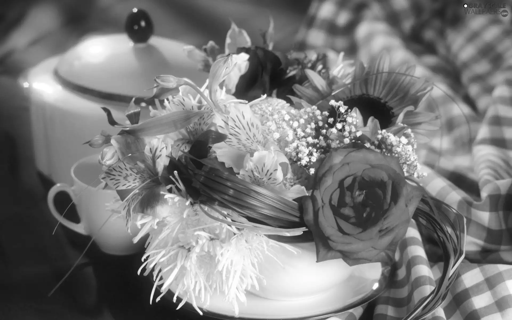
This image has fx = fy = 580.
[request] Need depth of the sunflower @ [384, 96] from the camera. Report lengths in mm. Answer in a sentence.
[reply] In camera coordinates, the sunflower @ [384, 96] has a depth of 441 millimetres.
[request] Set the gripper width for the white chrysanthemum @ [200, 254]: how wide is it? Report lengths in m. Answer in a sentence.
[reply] To fit around the white chrysanthemum @ [200, 254], the fingers should spread 0.085 metres.
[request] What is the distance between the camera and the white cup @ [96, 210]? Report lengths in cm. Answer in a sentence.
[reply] The z-distance from the camera to the white cup @ [96, 210] is 46.5 centimetres.
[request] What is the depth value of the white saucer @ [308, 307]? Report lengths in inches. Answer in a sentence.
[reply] The white saucer @ [308, 307] has a depth from the camera of 16.6 inches.
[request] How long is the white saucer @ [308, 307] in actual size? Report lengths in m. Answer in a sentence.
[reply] The estimated length of the white saucer @ [308, 307] is 0.162 metres.
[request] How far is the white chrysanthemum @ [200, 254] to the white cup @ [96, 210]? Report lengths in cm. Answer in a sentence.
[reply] Measured in 3D, the distance from the white chrysanthemum @ [200, 254] to the white cup @ [96, 210] is 12.7 centimetres.
